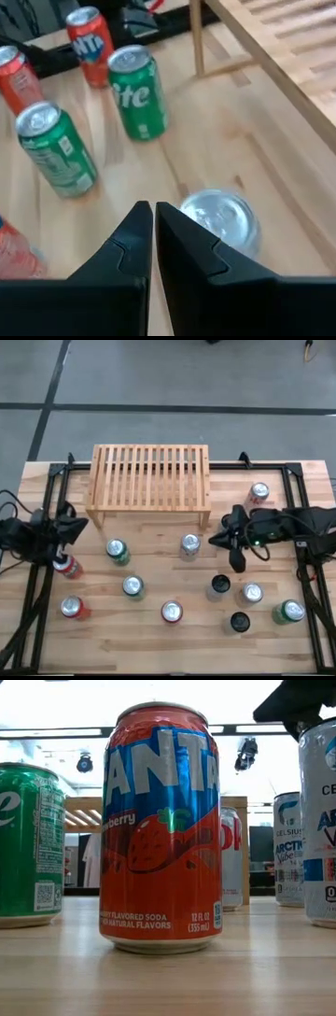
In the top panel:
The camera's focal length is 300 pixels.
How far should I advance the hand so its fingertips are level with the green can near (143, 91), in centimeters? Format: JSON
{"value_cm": 28.2}
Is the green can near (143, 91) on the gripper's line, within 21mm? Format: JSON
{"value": true}
